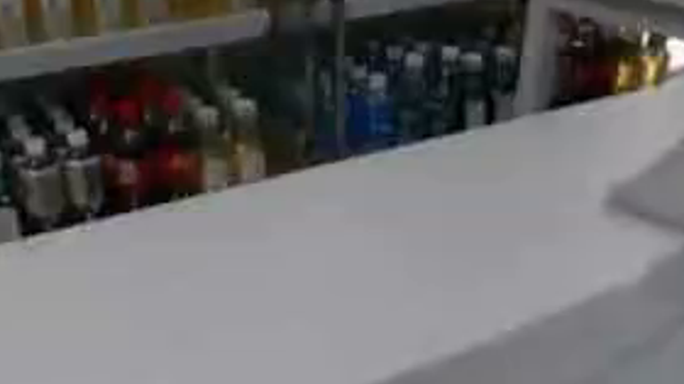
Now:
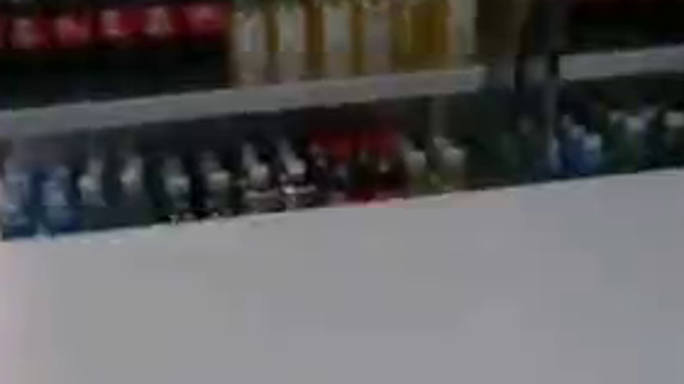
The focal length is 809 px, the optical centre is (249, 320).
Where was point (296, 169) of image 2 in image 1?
[78, 140]
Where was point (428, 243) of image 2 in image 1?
[331, 234]
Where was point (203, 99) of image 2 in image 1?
out of view
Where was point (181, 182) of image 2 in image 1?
out of view
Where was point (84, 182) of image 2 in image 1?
out of view
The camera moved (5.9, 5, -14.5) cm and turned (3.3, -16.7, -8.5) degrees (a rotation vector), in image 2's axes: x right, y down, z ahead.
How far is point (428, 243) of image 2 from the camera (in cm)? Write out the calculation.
In image 1: (331, 234)
Lens distortion: small
With the camera's turn undone = (331, 234) rotated by (-3.3, 16.7, 8.5) degrees = (592, 309)
Shift in x = 592 - 428 = 164 px
Pixels from centre = 592 - 249 = 343 px
Depth = (focal length * move right - pixels from centre * move ahead) / shift = (809 * 5.9 - 343 * (-14.5)) / 164 = (4773.1 - (-4973.5)) / 164 = 9746.6 / 164 = 59.4 cm
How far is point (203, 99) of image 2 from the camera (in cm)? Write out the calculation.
In image 1: out of view, so can't triangulate
Estimated depth ~ 132.8 cm
